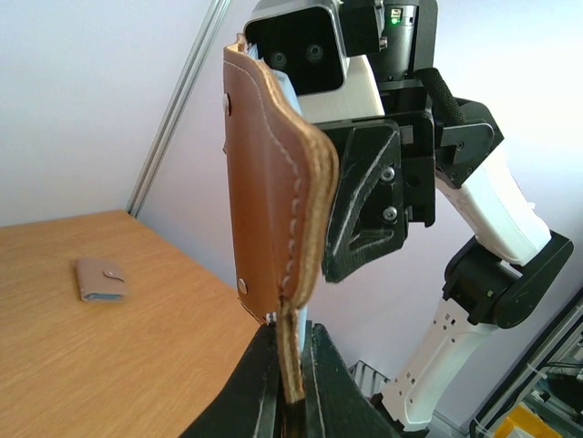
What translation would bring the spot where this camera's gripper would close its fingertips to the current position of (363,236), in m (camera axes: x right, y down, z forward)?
(0.036, -0.024, 0.081)

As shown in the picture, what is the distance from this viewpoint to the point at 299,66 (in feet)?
0.556

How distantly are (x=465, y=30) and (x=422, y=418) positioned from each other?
2.320ft

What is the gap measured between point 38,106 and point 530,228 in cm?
76.7

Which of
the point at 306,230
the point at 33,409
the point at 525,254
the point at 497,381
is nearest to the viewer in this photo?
the point at 306,230

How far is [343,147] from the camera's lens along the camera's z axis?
0.169 meters

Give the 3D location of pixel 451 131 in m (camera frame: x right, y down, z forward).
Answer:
(0.118, -0.061, 0.257)

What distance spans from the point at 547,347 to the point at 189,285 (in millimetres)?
766

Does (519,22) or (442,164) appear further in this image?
(519,22)

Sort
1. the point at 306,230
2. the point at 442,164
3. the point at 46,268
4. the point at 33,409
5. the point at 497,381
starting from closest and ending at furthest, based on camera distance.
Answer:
the point at 306,230, the point at 442,164, the point at 33,409, the point at 46,268, the point at 497,381

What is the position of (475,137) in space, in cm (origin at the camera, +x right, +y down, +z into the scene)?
(14.1, -5.9, 26.6)

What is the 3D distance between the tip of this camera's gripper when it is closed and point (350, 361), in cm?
86.4

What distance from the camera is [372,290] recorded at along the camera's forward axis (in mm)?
844

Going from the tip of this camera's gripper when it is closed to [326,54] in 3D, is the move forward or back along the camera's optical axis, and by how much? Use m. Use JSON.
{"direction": "forward", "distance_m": 0.068}

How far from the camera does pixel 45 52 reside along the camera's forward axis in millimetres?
578

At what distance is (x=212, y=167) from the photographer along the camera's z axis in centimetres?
92.0

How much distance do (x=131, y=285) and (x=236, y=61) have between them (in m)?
0.714

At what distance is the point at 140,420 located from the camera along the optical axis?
0.480 m

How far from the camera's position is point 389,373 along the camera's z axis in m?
0.861

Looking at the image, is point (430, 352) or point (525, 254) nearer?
point (525, 254)

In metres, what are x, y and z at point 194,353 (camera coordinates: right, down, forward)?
(-0.169, 0.245, 0.636)

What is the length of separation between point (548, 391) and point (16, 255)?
1.588 metres

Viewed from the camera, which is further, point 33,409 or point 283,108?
point 33,409

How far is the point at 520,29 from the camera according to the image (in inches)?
26.76

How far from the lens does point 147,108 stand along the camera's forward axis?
2.788 ft

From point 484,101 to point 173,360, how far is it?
766 millimetres

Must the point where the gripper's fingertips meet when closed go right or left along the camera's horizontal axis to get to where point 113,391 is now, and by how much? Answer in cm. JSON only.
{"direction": "left", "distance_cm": 24.7}
